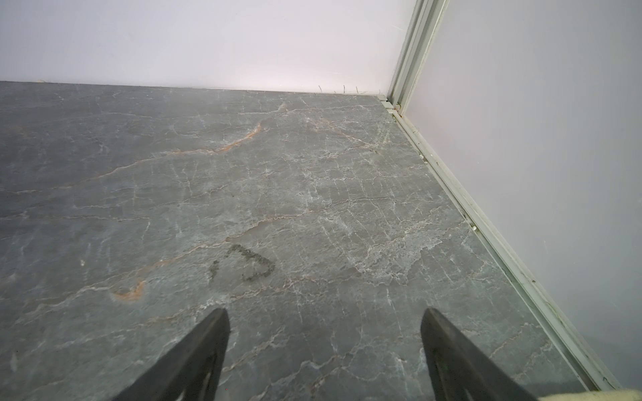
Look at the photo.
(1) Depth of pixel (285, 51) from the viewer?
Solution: 382 mm
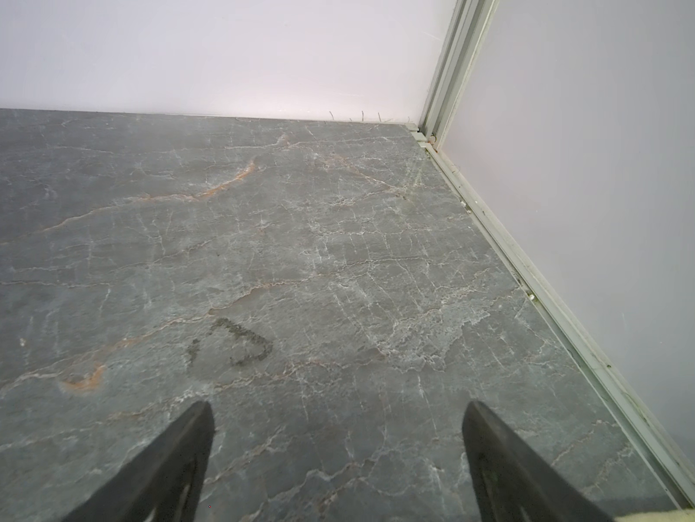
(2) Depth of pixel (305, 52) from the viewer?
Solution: 366 mm
